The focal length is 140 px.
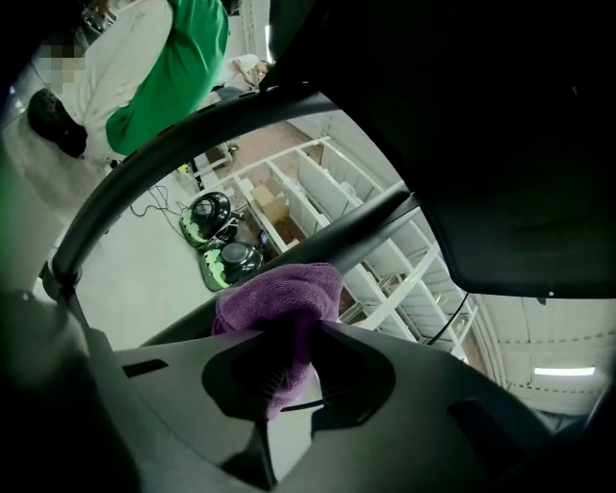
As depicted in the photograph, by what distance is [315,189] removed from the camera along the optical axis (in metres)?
1.866

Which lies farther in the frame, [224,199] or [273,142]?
[273,142]

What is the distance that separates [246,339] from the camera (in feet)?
0.225

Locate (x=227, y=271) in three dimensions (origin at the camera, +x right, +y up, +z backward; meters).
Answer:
(-0.474, -0.138, -0.821)

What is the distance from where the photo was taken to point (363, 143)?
86.35 inches

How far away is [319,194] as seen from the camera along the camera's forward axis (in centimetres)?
187.9

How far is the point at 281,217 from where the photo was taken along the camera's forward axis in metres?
1.472

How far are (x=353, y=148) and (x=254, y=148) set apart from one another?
193.9 cm

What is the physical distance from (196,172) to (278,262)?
304.6 centimetres

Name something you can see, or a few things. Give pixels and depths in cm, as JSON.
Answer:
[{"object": "purple cloth", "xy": [280, 290], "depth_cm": 9.0}]

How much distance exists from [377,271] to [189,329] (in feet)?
6.179

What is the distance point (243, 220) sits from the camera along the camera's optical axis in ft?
3.855

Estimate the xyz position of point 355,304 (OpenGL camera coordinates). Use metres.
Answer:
(0.584, -0.659, -1.593)

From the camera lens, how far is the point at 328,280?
0.336 feet

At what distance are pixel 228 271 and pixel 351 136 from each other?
2.978m

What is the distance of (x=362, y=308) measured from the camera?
5.161 ft

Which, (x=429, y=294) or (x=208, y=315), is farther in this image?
(x=429, y=294)

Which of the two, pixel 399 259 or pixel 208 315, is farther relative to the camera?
pixel 399 259
